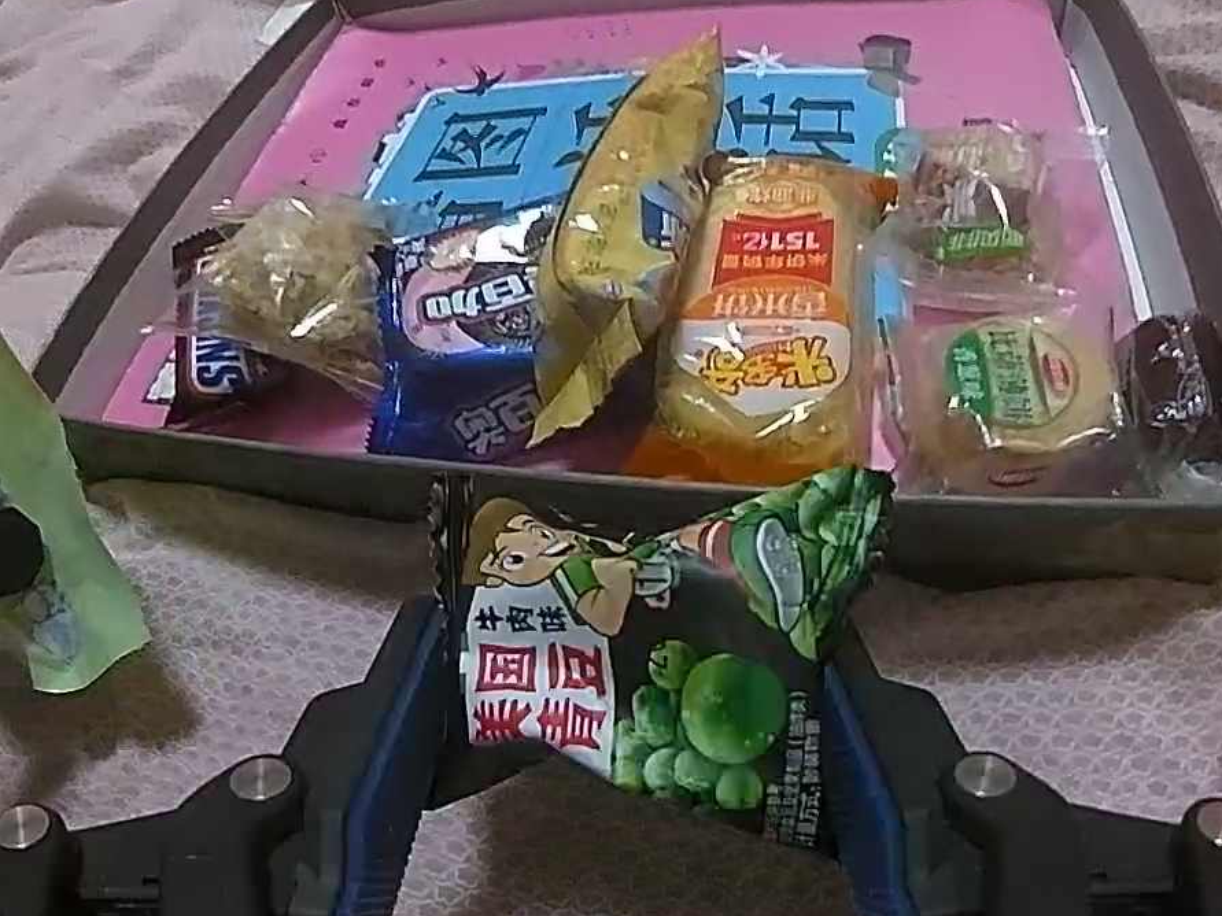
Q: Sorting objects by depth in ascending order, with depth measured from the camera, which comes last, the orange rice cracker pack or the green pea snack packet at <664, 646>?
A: the orange rice cracker pack
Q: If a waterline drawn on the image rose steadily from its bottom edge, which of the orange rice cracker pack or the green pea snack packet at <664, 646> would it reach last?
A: the orange rice cracker pack
